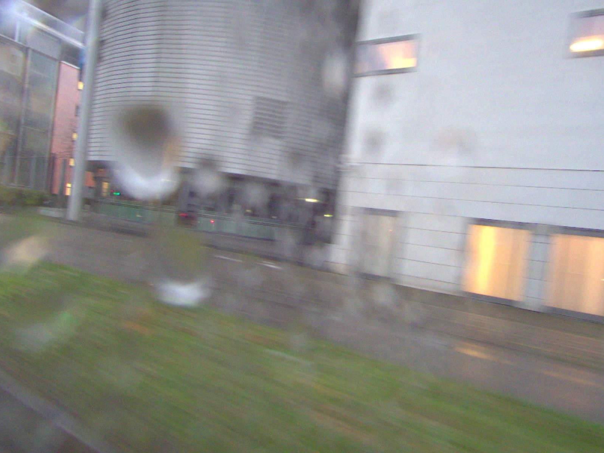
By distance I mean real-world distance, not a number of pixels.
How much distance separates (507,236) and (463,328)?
4481mm

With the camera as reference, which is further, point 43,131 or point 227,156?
point 43,131

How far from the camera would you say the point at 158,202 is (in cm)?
2195

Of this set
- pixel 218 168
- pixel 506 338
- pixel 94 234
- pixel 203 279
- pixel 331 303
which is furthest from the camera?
pixel 218 168

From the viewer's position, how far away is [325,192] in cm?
2275

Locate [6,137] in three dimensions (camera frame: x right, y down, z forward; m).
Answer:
(-33.29, -9.68, 42.20)

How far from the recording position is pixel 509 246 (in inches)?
393

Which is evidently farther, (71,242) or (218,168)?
(218,168)

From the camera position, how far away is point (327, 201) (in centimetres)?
2299

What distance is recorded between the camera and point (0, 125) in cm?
4460

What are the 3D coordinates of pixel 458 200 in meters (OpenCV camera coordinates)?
(4.47, -0.71, 10.65)

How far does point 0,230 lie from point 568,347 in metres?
16.6

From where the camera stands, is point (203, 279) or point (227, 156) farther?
point (227, 156)

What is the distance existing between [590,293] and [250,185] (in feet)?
54.2

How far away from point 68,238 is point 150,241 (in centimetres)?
290

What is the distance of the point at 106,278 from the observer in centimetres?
628

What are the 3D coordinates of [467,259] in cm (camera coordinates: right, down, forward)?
(465, 88, 1045)

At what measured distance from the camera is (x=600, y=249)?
9069 mm

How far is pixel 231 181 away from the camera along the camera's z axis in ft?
71.0

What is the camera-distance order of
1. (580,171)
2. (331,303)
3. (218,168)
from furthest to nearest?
(218,168) → (580,171) → (331,303)

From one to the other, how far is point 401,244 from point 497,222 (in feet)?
8.71

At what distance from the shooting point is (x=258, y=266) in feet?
38.1

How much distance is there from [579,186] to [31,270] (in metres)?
12.1
